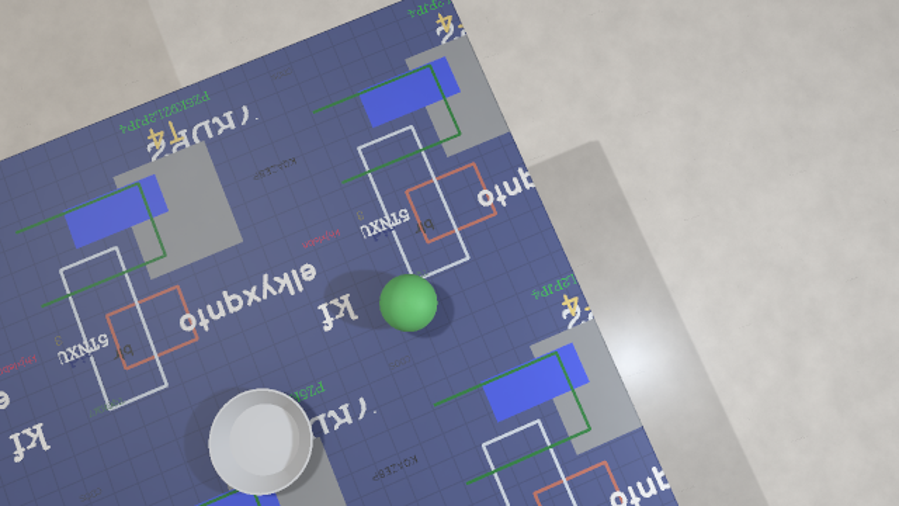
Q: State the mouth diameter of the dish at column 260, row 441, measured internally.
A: 10cm
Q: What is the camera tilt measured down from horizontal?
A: 82 degrees
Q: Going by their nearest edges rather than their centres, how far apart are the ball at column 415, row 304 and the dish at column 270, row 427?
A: 12cm
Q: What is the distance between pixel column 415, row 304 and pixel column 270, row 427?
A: 19cm
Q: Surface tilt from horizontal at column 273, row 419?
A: 0 degrees
